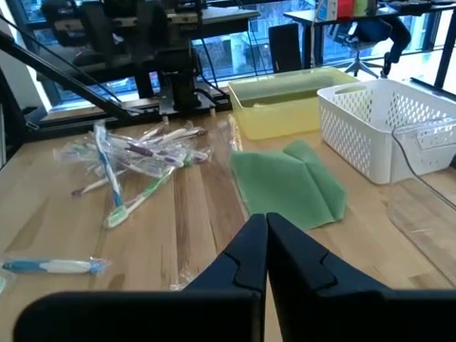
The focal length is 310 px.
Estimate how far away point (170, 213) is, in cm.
41.2
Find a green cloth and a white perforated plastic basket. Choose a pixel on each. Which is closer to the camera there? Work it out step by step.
Green cloth: at (290, 186), depth ~ 41.6 cm
White perforated plastic basket: at (370, 107), depth ~ 56.5 cm
Comparison: 41.6 < 56.5
Closer: green cloth
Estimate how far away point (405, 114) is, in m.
0.520
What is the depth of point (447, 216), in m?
0.364
